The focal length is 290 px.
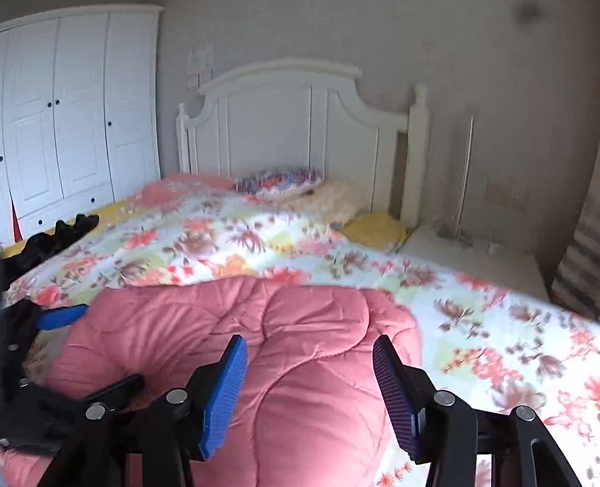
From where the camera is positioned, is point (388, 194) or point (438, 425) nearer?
point (438, 425)

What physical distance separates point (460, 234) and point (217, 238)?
88.7 cm

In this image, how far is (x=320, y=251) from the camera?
0.542 m

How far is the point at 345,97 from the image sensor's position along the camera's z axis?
3.516ft

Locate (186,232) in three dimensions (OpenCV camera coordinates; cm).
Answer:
(-20.5, -2.4, 49.7)

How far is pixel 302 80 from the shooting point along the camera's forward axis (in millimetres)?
1136

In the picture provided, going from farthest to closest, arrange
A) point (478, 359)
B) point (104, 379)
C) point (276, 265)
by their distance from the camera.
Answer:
point (276, 265) > point (478, 359) > point (104, 379)

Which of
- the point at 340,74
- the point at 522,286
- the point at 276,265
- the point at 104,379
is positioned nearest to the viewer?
the point at 104,379

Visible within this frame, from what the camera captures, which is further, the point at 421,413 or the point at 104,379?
the point at 104,379

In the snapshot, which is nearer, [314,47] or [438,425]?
[438,425]

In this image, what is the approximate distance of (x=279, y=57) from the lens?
3.894 ft

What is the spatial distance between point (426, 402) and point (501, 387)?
0.273 m

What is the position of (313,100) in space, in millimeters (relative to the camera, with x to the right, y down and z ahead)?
(52, -627, 1148)

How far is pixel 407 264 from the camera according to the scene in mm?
493

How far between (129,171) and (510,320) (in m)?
2.167

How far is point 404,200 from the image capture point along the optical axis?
108.2 cm

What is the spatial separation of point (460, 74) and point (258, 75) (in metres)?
0.907

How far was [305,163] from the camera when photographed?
1.278 m

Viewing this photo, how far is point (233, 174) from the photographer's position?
1.536 metres

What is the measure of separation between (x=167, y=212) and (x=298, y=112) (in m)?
0.850

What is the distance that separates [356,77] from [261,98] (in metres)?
0.478

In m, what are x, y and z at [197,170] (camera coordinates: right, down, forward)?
(-0.643, -0.465, 1.698)

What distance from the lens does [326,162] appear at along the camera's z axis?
4.012 ft
